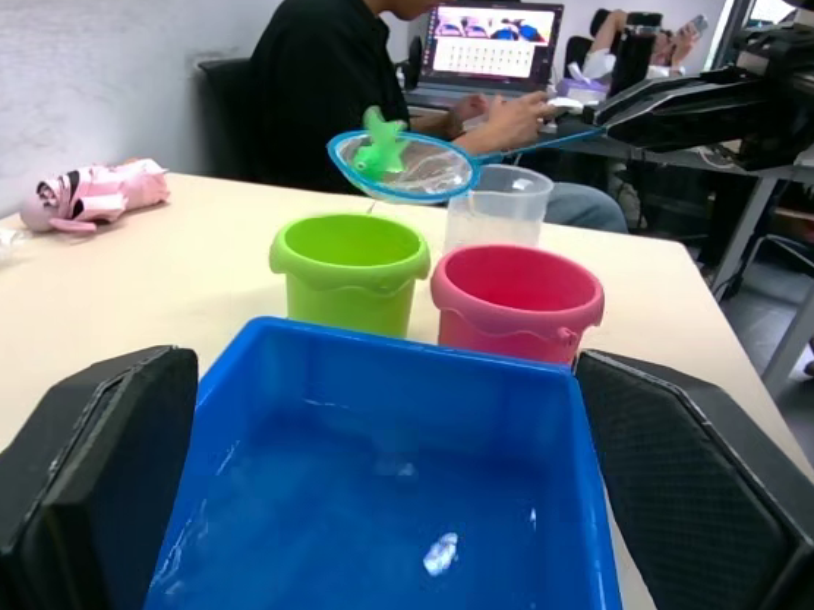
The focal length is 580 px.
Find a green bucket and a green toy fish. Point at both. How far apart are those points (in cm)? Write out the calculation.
Green bucket: pixel (344, 268), depth ≈ 38.3 cm
Green toy fish: pixel (376, 160), depth ≈ 41.6 cm
Offset across the image ≈ 8.5 cm
Depth offset = 41.6 - 38.3 = 3.3 cm
Straight-line distance = √(offset across the image² + depth offset²) = √(8.5² + 3.3²) = 9.1 cm
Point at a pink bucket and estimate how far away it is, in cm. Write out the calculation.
Location: (513, 319)
Edges: (433, 288), (602, 314)
Size in pixels = √((602 - 433)² + (314 - 288)²) = 171 px
Physical size ≈ 10.7 cm
Depth = focal length · physical size / size in pixels = 580 · 10.7 / 171 = 36.3 cm
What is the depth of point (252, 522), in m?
0.299
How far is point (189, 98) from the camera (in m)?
0.996
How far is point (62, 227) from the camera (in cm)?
64.3
